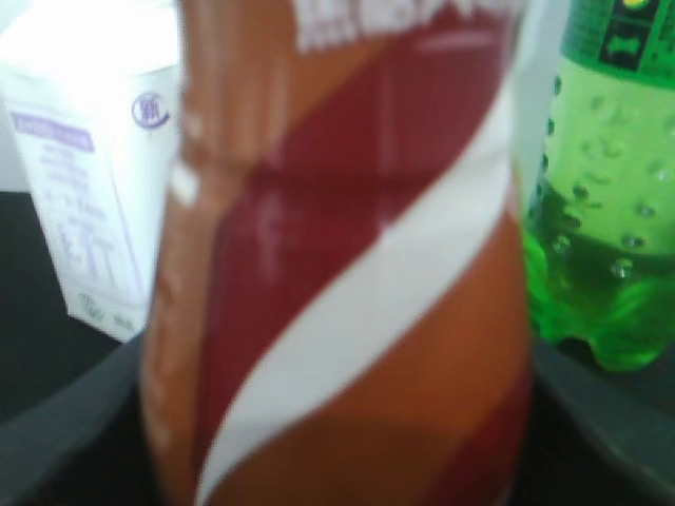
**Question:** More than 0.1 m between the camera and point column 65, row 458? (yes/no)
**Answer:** no

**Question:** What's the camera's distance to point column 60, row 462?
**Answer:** ~0.061 m

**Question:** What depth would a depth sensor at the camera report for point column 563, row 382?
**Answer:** ~0.076 m

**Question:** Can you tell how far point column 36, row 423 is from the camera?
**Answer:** ~0.067 m

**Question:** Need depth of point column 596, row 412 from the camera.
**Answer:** ~0.070 m

